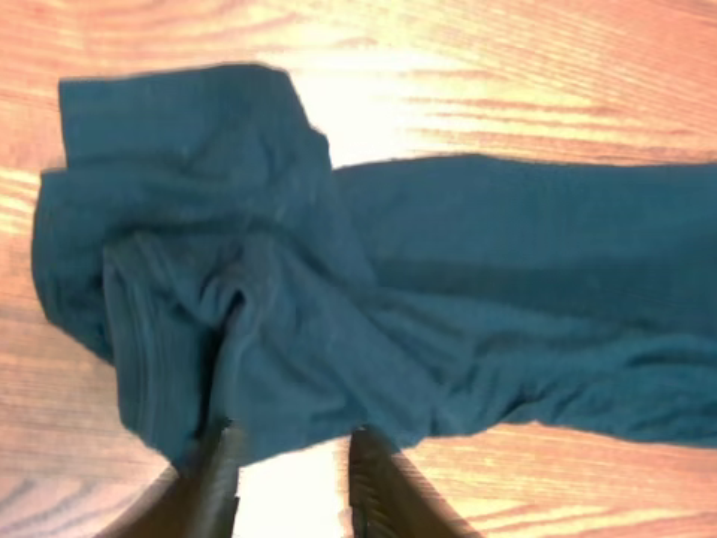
* **tool tip to the navy garment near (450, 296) along axis:** 19.5 cm
* **the navy garment horizontal side vs hand:** right
